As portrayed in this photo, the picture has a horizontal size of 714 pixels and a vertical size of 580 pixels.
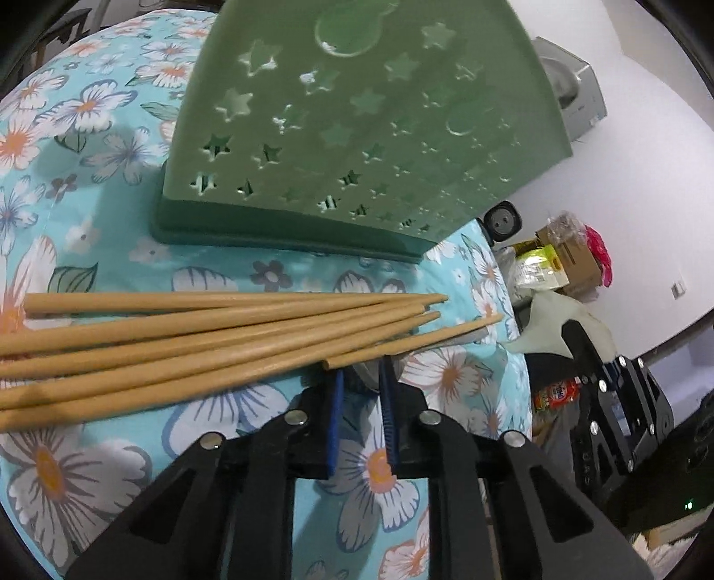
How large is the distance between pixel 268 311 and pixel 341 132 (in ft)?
0.22

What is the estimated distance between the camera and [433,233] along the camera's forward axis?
0.17 metres

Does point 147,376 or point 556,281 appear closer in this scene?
point 147,376

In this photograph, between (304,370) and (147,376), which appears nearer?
(147,376)

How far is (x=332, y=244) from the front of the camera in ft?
0.45

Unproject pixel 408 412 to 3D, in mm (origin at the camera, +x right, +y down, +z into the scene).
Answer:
(16, 36, 81)

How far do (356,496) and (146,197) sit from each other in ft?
0.50

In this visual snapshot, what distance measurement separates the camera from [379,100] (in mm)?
67

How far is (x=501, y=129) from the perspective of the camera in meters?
0.09

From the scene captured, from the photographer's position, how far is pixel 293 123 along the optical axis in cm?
6.8

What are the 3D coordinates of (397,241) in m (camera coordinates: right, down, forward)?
(0.024, -0.036, 0.162)

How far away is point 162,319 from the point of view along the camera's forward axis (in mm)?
71

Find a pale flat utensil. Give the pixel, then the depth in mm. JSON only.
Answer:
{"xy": [455, 341], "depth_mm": 178}

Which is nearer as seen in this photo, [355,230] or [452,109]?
[452,109]

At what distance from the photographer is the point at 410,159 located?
0.10 m

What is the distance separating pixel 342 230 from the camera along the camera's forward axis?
132 mm

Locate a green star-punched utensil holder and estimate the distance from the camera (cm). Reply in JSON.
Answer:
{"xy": [365, 111], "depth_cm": 7.1}

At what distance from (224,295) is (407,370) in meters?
0.10

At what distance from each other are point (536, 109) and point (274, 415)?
15.7cm
